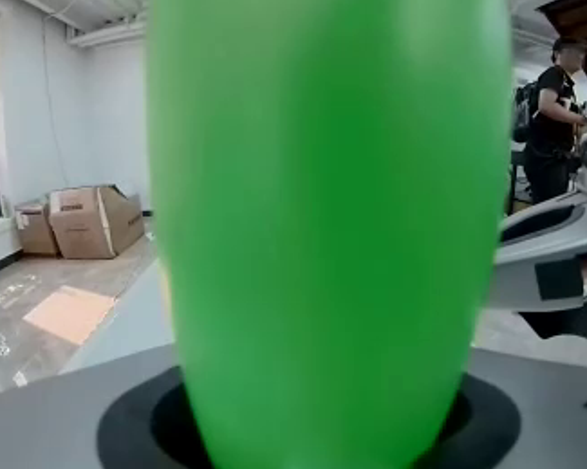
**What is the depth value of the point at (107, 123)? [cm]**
311.1 cm

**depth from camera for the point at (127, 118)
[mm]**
3125 mm

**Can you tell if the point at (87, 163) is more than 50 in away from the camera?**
yes

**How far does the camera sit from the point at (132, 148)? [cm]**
325.7 cm

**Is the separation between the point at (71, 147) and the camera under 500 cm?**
yes

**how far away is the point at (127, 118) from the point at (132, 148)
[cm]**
42.3 cm

